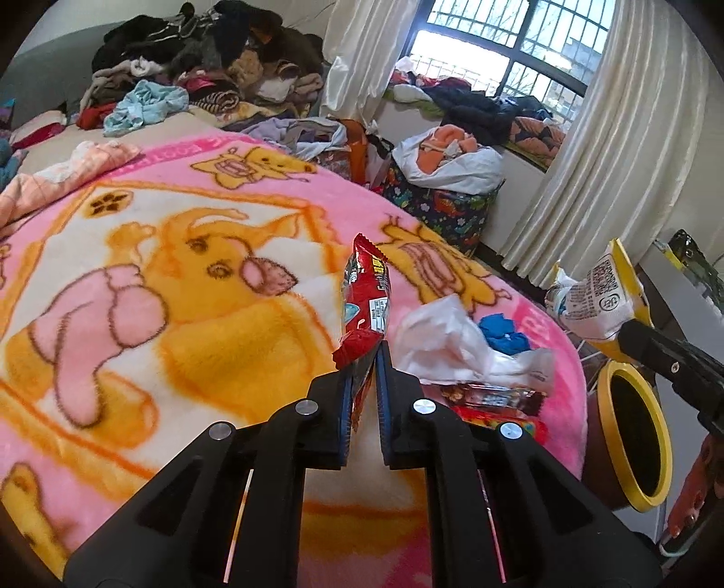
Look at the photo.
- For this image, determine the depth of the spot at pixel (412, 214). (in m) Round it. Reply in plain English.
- The distance from the camera to the spot at pixel (412, 214) is 1.18m.
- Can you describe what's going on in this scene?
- A black two-jawed gripper is holding a shiny wrapper above a soft blanket printed with cartoon animals, with more wrappers and crumpled plastic lying nearby. On the right, a second black tool holds another piece of packaging near a bin. Behind them, clothes are heaped up in the room and by a barred window with long curtains.
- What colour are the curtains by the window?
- The curtains are a creamy off-white.
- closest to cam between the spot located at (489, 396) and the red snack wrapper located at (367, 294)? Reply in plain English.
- In this photo, of the spot located at (489, 396) and the red snack wrapper located at (367, 294), the one closer to the camera is the red snack wrapper.
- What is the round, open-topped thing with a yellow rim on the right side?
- It looks like a trash bin.
